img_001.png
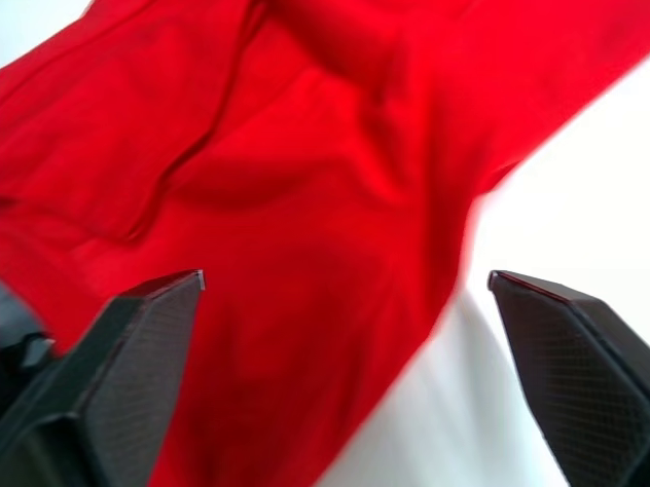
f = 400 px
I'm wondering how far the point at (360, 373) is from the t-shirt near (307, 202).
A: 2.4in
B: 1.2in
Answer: A
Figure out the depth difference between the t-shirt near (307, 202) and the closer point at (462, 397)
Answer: 1.1in.
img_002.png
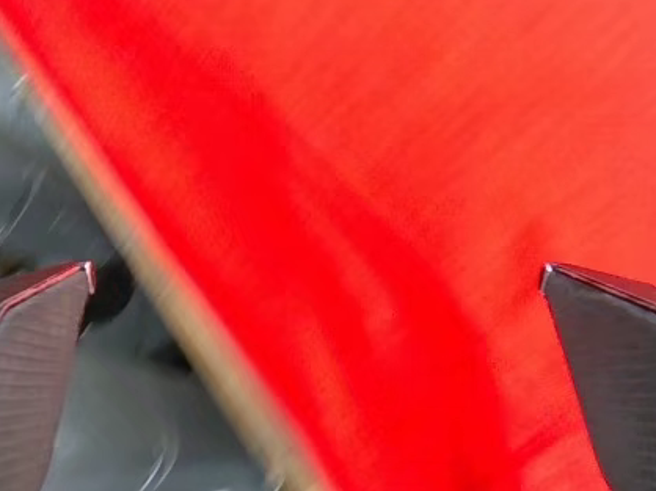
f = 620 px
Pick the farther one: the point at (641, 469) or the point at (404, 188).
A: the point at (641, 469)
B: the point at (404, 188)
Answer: B
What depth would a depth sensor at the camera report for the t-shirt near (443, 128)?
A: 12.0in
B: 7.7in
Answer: B
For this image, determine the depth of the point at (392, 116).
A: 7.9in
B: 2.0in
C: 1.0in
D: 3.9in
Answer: A
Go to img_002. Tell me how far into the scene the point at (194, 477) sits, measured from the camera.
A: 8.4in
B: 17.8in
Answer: B
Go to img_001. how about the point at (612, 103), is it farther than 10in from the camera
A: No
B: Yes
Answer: A
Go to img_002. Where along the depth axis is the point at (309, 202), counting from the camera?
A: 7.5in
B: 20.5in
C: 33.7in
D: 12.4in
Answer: A
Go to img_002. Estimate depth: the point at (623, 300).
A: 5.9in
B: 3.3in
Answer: B
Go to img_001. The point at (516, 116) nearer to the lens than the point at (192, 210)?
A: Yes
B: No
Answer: A
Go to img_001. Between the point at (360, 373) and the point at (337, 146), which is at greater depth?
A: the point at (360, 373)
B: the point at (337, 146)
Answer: B
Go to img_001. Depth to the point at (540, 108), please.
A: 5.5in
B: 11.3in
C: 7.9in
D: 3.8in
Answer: A
